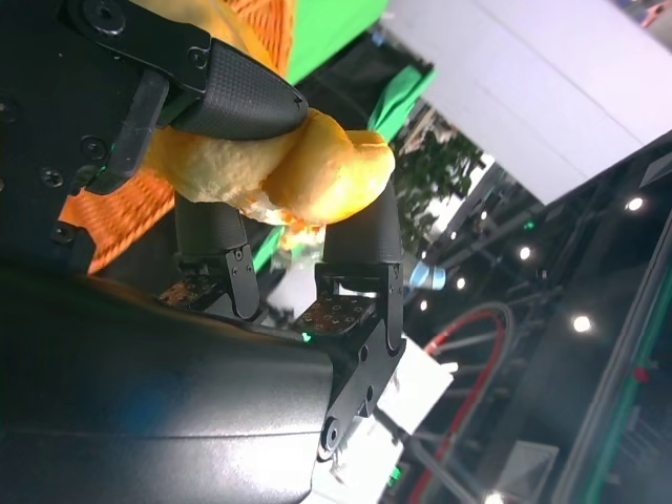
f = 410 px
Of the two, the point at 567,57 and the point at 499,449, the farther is the point at 499,449.
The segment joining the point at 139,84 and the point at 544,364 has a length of 4.35 m.
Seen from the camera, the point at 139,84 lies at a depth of 0.07 m.
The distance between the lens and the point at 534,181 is 2.73 m.
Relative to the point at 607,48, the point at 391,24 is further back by 0.57 m.
